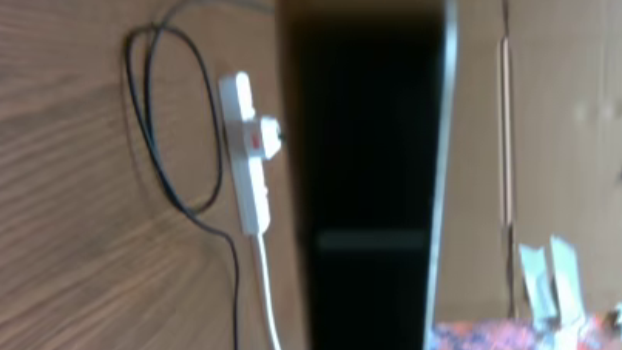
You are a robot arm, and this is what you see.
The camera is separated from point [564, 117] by 973 mm.
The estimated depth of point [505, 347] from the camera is 1098 mm.
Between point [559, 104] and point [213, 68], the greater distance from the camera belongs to point [559, 104].
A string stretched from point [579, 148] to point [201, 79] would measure 784 mm.
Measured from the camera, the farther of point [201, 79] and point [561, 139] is point [561, 139].
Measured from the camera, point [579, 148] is 979 mm away.
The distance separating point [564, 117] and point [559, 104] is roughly 30 mm.
